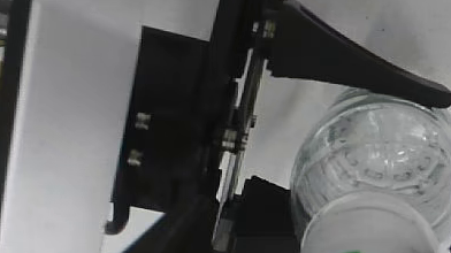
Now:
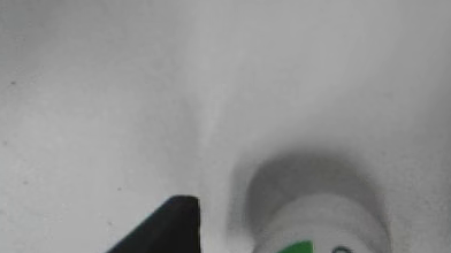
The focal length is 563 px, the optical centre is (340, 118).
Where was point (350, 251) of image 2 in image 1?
out of view
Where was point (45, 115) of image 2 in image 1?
out of view
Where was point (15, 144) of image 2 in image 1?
out of view
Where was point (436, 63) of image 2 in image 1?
out of view
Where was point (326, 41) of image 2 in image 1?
out of view
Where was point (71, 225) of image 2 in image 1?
out of view
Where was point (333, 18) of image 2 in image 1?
out of view
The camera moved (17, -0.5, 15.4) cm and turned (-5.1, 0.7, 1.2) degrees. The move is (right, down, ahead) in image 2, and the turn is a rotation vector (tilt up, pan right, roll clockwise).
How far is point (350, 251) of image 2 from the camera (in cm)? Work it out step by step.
In image 1: out of view, so can't triangulate
Depth ≈ 11.0 cm
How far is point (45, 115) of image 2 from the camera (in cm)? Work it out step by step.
In image 1: out of view, so can't triangulate
Depth ≈ 12.4 cm
